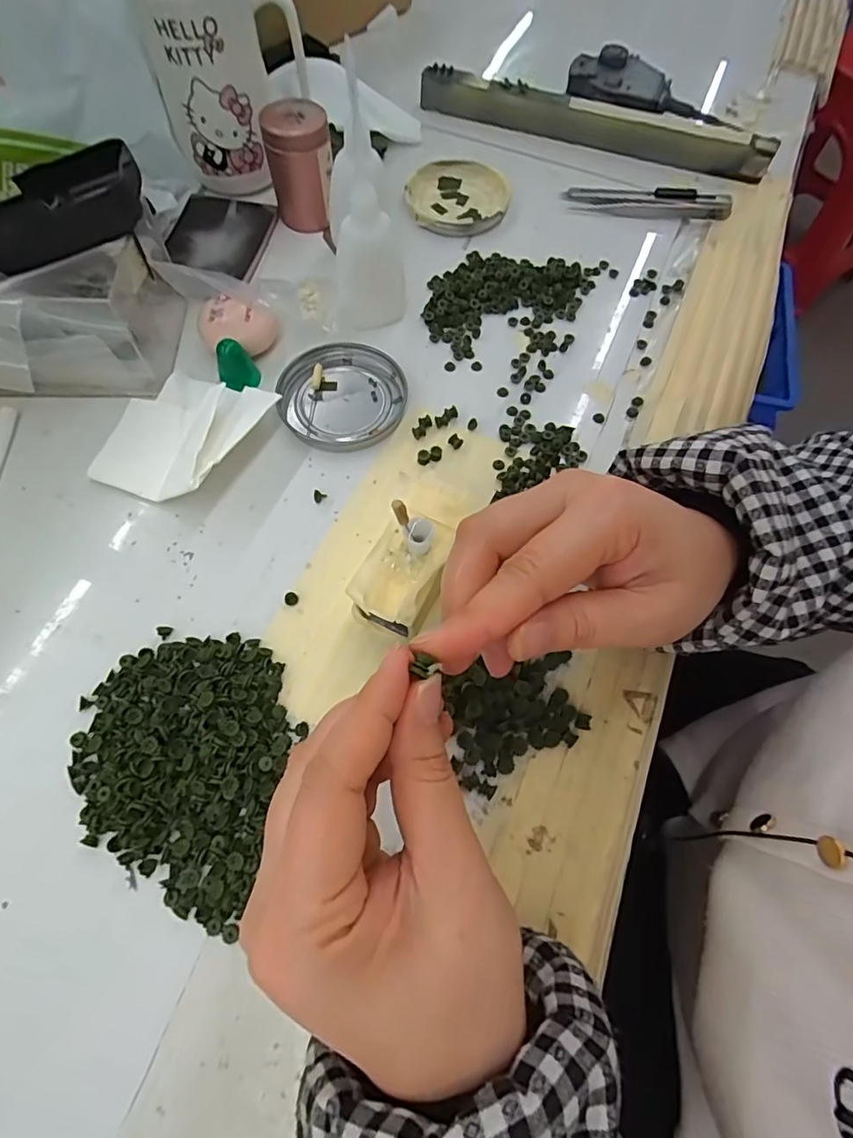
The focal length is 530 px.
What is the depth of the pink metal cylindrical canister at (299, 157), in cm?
37.4
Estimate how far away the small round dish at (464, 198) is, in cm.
41.5
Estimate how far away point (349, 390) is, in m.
0.326
